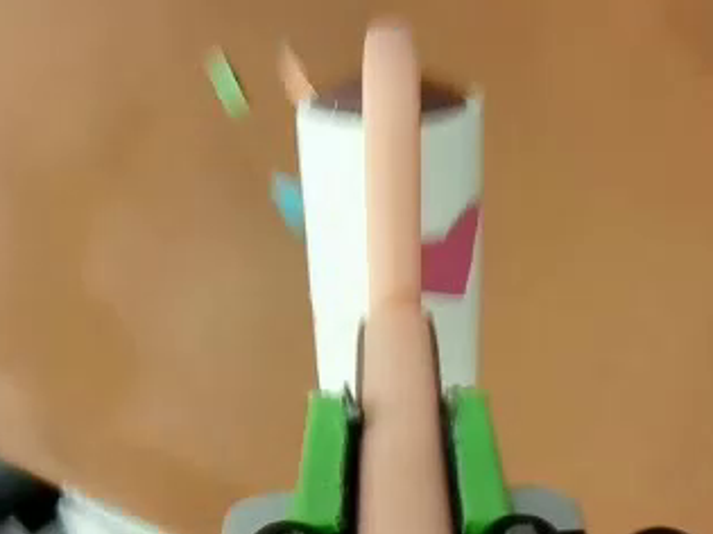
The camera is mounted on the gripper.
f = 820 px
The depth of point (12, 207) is 738 millimeters.
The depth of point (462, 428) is 137 millimeters.
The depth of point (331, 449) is 133 millimeters.
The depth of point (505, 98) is 421 millimeters.
